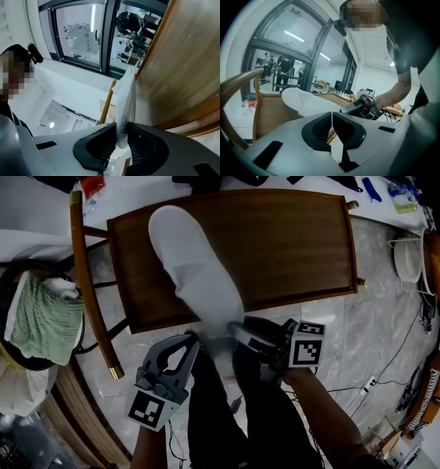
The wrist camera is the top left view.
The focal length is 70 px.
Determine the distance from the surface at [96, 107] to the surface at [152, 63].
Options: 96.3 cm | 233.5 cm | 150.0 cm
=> 150.0 cm
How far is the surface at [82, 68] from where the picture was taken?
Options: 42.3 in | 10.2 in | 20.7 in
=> 42.3 in
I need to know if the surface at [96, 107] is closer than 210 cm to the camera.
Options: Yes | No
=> Yes
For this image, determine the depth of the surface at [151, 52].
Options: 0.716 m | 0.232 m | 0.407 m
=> 0.232 m
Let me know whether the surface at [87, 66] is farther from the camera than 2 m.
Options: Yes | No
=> No
